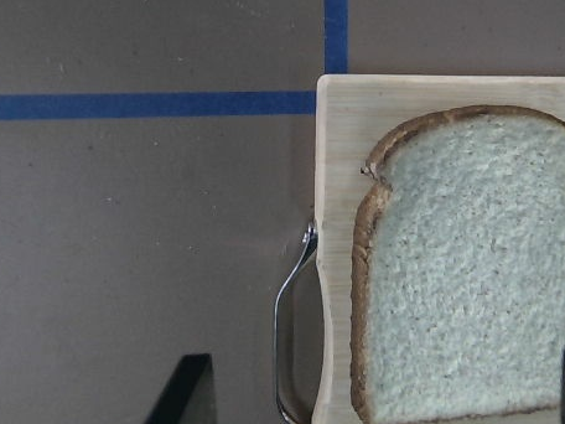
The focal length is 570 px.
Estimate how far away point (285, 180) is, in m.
0.25
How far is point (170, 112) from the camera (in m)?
0.23
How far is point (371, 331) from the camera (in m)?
0.24
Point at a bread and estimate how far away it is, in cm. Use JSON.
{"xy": [477, 246], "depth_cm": 23.7}
